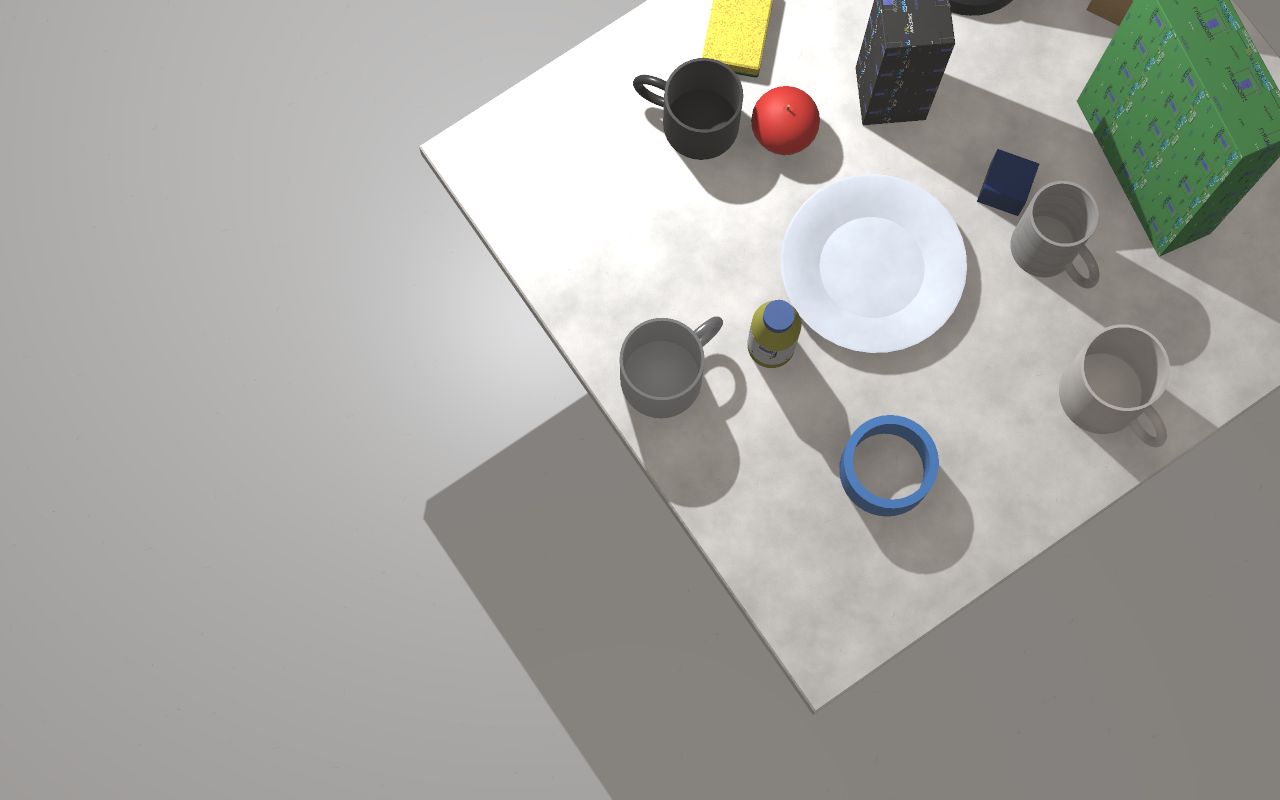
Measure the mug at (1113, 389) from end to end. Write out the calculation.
True span: about 10.7 cm
Edge pixels: (1111, 432), (1117, 325)
Apparent span = sqrt((1117 - 1111)^2 + (432 - 325)^2) = 107 px
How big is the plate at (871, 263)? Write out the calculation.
True span: about 18.9 cm
Edge pixels: (781, 263), (966, 263)
Apparent span = 966 - 781 = 185 px
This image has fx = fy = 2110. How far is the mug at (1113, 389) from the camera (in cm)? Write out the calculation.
Depth = focal length * true span / apparent span = 2110 * 10.7 / 107 = 211.0 cm
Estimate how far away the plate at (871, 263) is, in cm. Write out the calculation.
Depth = focal length * true span / apparent span = 2110 * 18.9 / 185 = 215.6 cm
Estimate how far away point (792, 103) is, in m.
2.142
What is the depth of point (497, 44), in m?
2.868
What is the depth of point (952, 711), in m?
2.670
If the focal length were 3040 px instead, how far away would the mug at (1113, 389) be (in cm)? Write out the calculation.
Depth = focal length * true span / apparent span = 3040 * 10.7 / 107 = 304.0 cm
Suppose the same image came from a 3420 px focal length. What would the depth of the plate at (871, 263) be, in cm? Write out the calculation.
Depth = focal length * true span / apparent span = 3420 * 18.9 / 185 = 349.4 cm
